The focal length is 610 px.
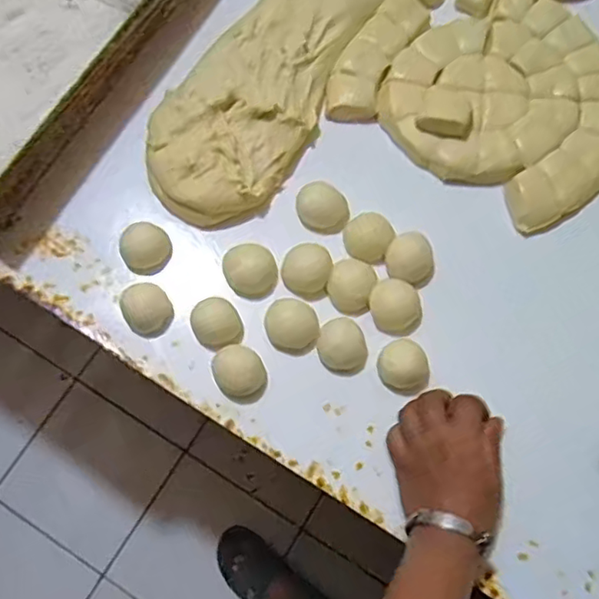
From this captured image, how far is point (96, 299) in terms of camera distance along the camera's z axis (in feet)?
1.99

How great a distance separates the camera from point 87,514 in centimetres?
130.8

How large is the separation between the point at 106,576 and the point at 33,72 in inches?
42.00

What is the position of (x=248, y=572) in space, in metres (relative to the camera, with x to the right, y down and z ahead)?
(-0.108, 0.579, 1.262)

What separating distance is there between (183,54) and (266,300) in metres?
0.32

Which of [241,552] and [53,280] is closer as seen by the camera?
[53,280]

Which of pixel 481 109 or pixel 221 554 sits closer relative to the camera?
pixel 481 109

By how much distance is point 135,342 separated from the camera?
0.59 metres

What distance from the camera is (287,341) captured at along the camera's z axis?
58.4 centimetres

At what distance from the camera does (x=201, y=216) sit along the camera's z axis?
613 mm

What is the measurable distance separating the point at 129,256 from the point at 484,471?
38.8 cm

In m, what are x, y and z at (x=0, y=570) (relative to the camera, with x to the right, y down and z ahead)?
(-0.645, 0.586, 1.278)

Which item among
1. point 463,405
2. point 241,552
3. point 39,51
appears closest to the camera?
point 463,405

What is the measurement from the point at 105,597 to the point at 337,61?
3.800 feet

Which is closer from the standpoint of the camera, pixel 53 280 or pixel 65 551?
pixel 53 280

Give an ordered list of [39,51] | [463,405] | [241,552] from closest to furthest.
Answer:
[463,405], [39,51], [241,552]

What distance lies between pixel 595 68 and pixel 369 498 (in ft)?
1.70

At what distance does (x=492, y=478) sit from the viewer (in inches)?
20.76

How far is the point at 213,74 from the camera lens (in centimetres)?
64.6

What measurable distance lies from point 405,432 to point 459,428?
0.05 m

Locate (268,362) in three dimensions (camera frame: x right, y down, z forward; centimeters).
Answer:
(-3.0, 6.1, 58.2)

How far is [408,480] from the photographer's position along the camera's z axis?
0.53 meters

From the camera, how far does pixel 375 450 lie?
561 mm
